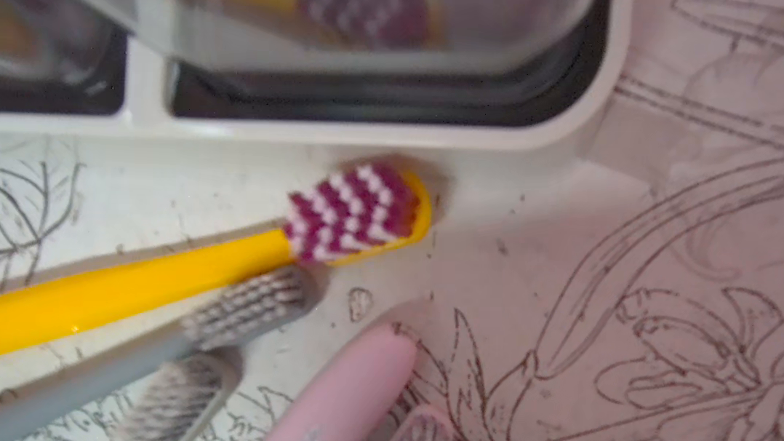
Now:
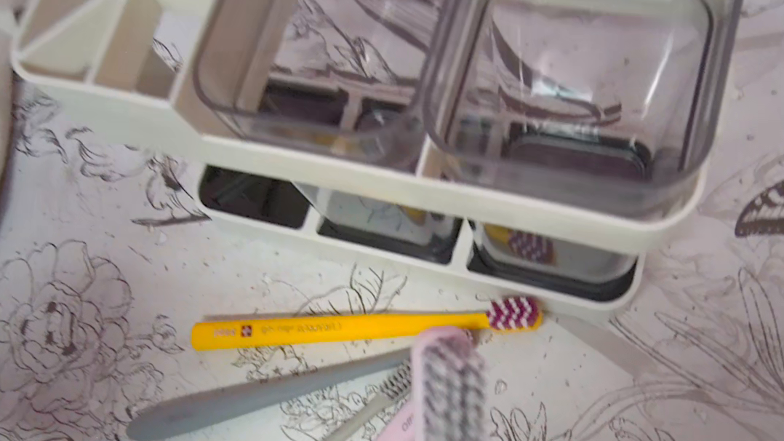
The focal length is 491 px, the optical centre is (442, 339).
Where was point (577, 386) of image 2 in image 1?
[525, 247]
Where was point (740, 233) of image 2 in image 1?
out of view
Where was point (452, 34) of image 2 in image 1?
out of view
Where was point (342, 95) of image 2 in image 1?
out of view
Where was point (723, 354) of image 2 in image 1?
out of view
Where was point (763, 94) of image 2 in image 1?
out of view
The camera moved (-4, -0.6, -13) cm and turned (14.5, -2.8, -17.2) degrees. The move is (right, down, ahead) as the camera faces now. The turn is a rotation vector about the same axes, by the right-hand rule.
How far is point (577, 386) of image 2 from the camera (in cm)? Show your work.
Match in image 1: (525, 247)
Lens distortion: small
Corrected for the turn = (525, 247) rotated by (-14.5, 2.8, 17.2) degrees = (554, 403)
Disparity in x = 554 - 577 = -23 px
Pixels from centre = 554 - 442 = 112 px
Depth = (focal length * move right - pixels from centre * move ahead) / disparity = (491 * (-4) - 112 * (-13)) / (-23) = (-1964 - (-1456)) / (-23) = -508 / (-23) = 22.1 cm
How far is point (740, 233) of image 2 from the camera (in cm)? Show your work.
Match in image 1: out of view, so can't triangulate
Estimated depth: about 22.5 cm
